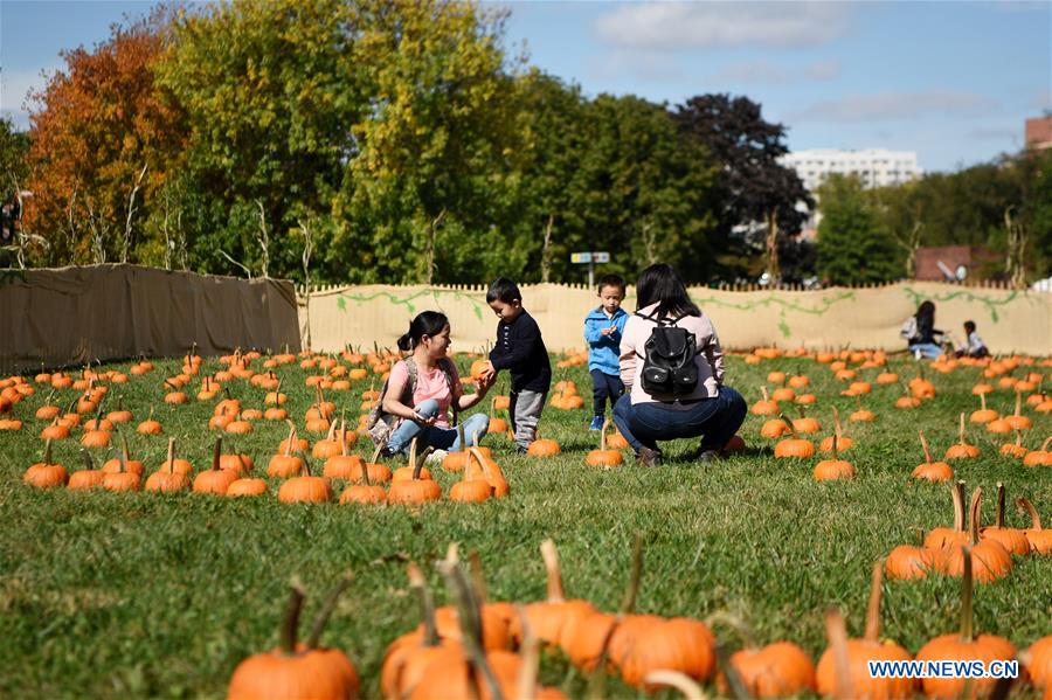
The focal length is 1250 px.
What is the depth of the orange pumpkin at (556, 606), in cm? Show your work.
Opposite edges: (554, 542), (519, 640)
True size ≈ 31.8 cm
Apparent size = √((554 − 519)² + (640 − 542)²) = 104 px
Depth = focal length × true size / apparent size = 1250 × 31.8 / 104 = 382.2 cm
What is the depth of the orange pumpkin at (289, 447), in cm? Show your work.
Opposite edges: (294, 424), (269, 476)
True size ≈ 38.8 cm
Apparent size = √((294 − 269)² + (476 − 424)²) = 58 px
Depth = focal length × true size / apparent size = 1250 × 38.8 / 58 = 836.2 cm
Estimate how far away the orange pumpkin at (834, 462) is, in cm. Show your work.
Opposite edges: (834, 435), (834, 481)
True size ≈ 31.8 cm
Apparent size = 481 − 435 = 46 px
Depth = focal length × true size / apparent size = 1250 × 31.8 / 46 = 864.1 cm
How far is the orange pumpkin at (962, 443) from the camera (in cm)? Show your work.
Opposite edges: (964, 412), (946, 459)
True size ≈ 40.7 cm
Apparent size = √((964 − 946)² + (459 − 412)²) = 50 px
Depth = focal length × true size / apparent size = 1250 × 40.7 / 50 = 1017.5 cm
